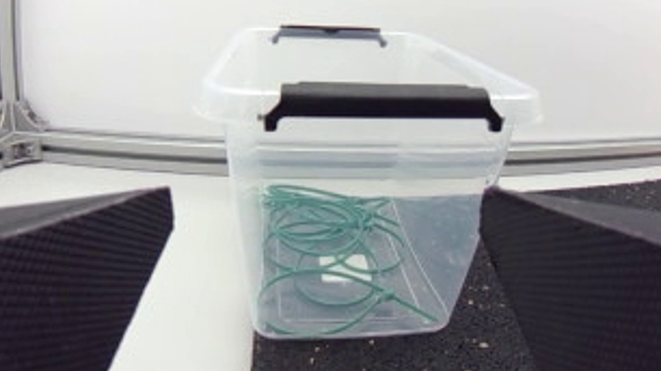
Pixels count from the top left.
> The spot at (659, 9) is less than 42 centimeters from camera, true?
No
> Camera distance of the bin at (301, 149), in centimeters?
Depth: 25.1 centimeters.
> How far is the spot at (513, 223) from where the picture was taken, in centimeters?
I'd estimate 9.6 centimeters.
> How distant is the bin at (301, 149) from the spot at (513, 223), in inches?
That's roughly 6.5 inches.
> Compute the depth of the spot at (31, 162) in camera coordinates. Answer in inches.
22.5 inches.
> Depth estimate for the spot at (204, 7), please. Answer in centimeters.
Roughly 56.6 centimeters from the viewpoint.
